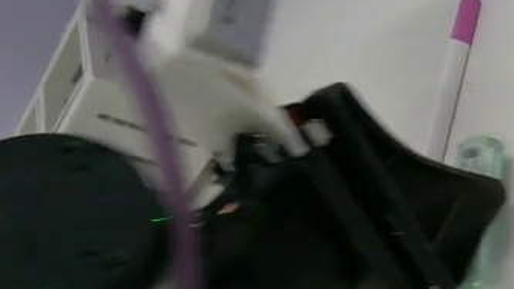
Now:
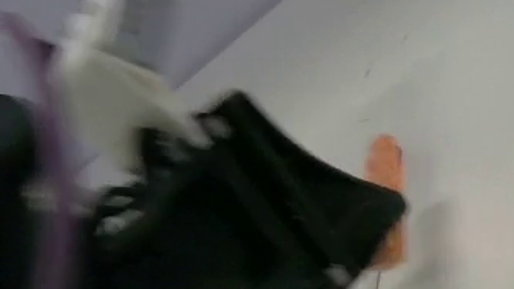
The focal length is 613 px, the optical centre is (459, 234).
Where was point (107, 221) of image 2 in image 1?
moved
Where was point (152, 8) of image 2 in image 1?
moved
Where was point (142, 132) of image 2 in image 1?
moved
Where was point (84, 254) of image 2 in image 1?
moved
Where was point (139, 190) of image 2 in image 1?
moved
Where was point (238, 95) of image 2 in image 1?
moved
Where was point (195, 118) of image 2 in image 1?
moved
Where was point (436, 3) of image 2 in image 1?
out of view
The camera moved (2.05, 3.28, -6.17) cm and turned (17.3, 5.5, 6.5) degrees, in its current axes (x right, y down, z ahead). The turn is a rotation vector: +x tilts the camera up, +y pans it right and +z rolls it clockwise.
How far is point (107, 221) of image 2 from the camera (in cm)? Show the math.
Match in image 1: it moved, so can't triangulate
Depth by eye ≈ 20.4 cm
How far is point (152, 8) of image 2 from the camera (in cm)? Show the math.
Match in image 1: it moved, so can't triangulate
Depth by eye ≈ 24.4 cm
